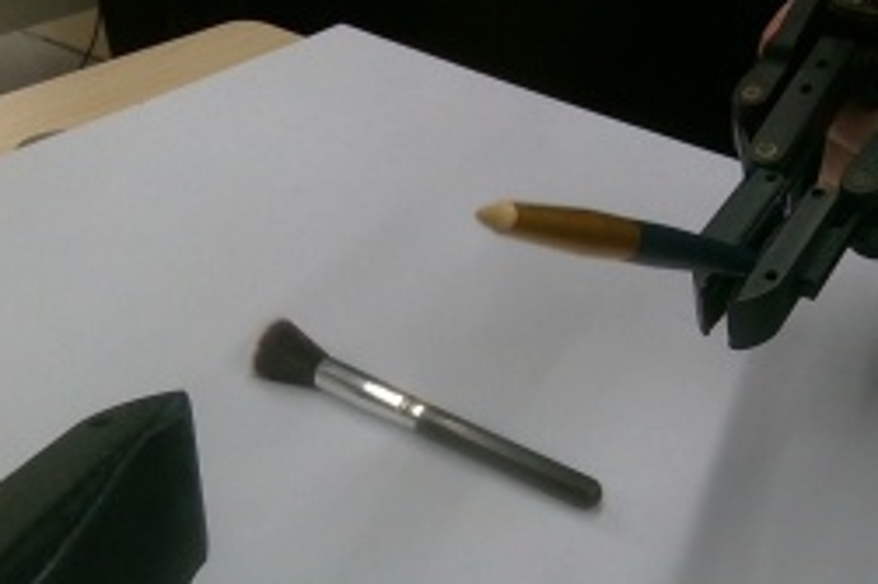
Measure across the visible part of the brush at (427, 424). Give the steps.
Actual size ≈ 14.2 cm
Opposite edges: (260, 341), (588, 505)
Size in the image = √((588 − 260)² + (505 − 341)²) = 367 px
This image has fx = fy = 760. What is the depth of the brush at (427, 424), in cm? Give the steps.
Distance = focal length × actual size / size in the image = 760 × 14.2 / 367 = 29.4 cm
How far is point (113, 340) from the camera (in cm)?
31.3
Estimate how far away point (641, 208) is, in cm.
44.8
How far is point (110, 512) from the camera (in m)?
0.071
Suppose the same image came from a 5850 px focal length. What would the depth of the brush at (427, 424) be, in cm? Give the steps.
Distance = focal length × actual size / size in the image = 5850 × 14.2 / 367 = 226.3 cm
